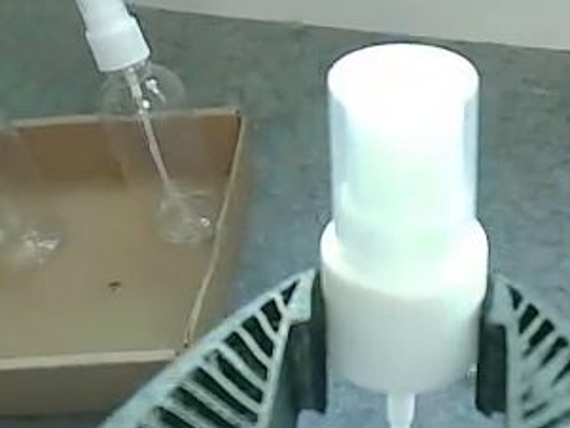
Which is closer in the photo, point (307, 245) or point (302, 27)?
point (307, 245)

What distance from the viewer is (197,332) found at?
37.4cm

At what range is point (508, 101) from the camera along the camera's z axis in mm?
476

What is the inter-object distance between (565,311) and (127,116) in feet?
0.710

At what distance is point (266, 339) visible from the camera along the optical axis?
0.382 ft

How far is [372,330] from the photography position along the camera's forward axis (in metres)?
0.120

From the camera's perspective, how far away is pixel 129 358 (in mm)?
363

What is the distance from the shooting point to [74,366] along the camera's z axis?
0.367 metres

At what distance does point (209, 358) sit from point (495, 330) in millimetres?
37

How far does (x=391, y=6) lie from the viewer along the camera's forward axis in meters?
0.526

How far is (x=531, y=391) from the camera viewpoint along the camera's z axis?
100 mm

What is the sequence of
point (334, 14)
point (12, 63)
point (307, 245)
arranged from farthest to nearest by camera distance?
point (12, 63) > point (334, 14) > point (307, 245)

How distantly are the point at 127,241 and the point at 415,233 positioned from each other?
1.193 feet

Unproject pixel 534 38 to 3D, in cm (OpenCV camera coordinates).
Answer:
(15.1, -10.6, 49.9)

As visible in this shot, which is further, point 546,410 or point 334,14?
point 334,14

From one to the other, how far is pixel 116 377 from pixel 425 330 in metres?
0.274

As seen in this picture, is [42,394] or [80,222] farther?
[80,222]

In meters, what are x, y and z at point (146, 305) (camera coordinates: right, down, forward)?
(-0.064, 0.043, 0.431)

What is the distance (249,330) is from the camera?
0.388 feet

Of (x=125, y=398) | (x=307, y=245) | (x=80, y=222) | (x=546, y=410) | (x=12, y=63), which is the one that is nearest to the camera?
(x=546, y=410)

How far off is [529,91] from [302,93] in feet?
0.447

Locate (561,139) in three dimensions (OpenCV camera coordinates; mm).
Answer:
(150, -40, 449)

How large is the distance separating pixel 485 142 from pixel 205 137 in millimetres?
151
